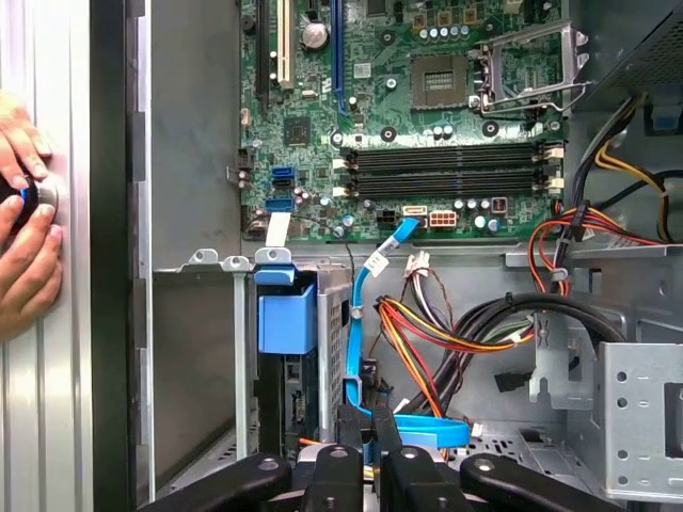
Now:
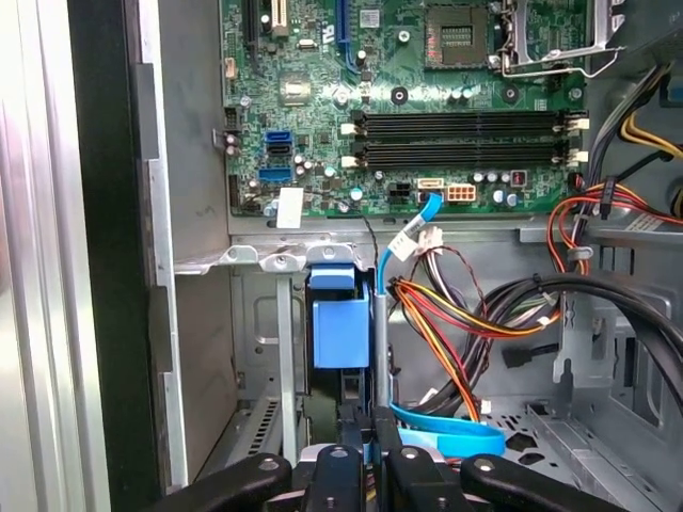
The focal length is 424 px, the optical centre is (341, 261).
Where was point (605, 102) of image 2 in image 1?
[588, 133]
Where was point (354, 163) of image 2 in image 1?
[344, 193]
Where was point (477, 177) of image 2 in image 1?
[458, 204]
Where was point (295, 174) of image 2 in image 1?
[295, 203]
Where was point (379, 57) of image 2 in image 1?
[370, 102]
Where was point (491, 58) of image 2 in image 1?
[471, 97]
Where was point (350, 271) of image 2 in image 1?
[290, 271]
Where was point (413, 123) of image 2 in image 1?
[399, 157]
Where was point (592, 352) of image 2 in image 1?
[569, 373]
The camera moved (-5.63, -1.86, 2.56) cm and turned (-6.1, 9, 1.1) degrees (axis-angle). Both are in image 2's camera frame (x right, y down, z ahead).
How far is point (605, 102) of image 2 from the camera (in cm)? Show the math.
Match in image 1: (588, 133)
Lens distortion: small
Without the rotation = (588, 133) rotated by (6.1, -9, -1.1) degrees = (510, 90)
Parallax in x = 510 - 605 = -95 px
Pixels from centre = 510 - 341 = 169 px
Depth = (focal length * move right - pixels from centre * move ahead) / parallax = (424 * (-5.63) - 169 * 2.56) / (-95) = (-2387.12 - 432.64) / (-95) = -2819.76 / (-95) = 29.7 cm
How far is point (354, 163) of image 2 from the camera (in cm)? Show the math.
Match in image 1: (344, 193)
Lens distortion: small
Without the rotation = (344, 193) rotated by (6.1, -9, -1.1) degrees = (274, 145)
Parallax in x = 274 - 354 = -80 px
Pixels from centre = 274 - 341 = -67 px
Depth = (focal length * move right - pixels from centre * move ahead) / parallax = (424 * (-5.63) - (-67) * 2.56) / (-80) = (-2387.12 - (-171.52)) / (-80) = -2215.6 / (-80) = 27.7 cm
